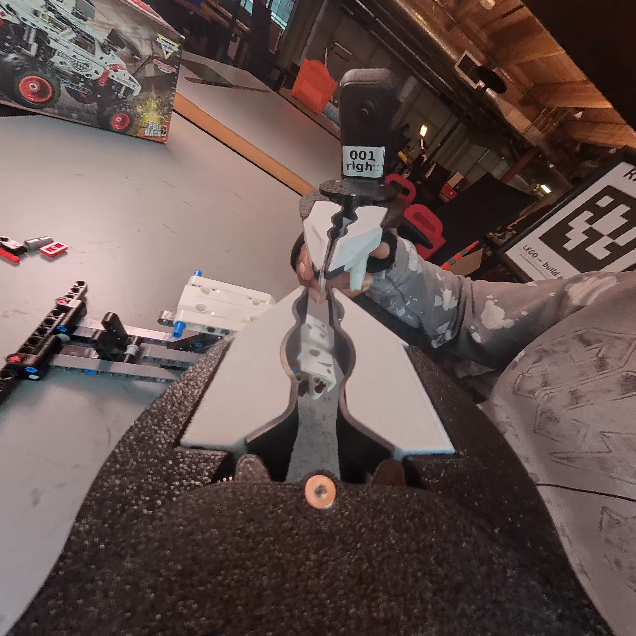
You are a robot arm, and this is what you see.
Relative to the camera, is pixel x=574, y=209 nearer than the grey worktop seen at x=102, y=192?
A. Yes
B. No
B
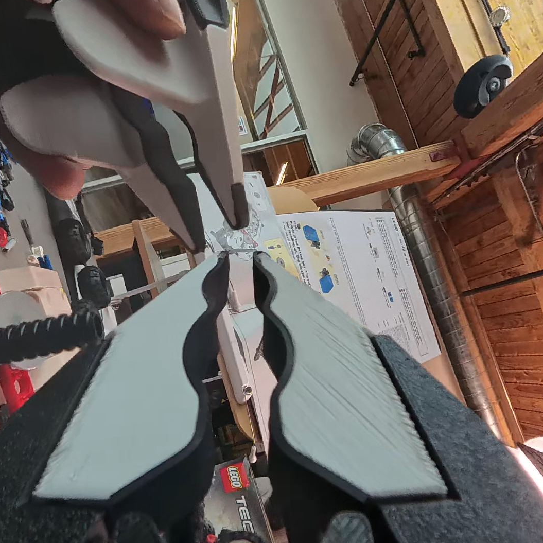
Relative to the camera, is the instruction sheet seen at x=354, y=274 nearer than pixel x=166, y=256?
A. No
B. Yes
B
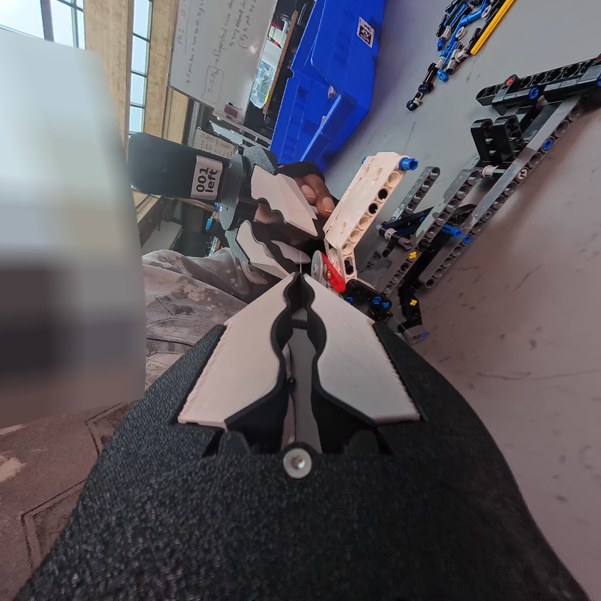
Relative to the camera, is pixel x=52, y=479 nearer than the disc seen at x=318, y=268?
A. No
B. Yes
A
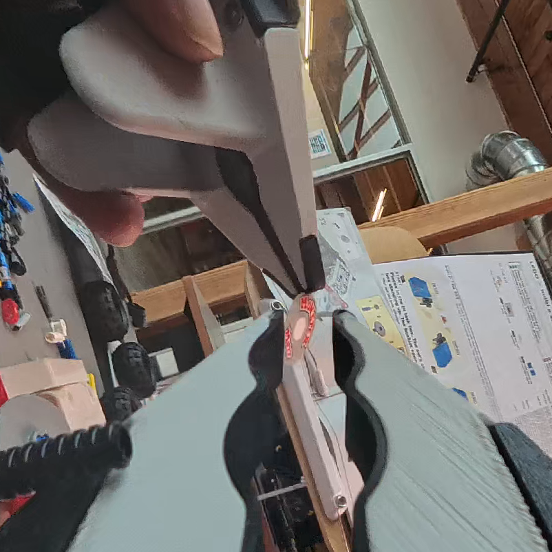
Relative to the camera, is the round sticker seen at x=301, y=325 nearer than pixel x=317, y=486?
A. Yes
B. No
A
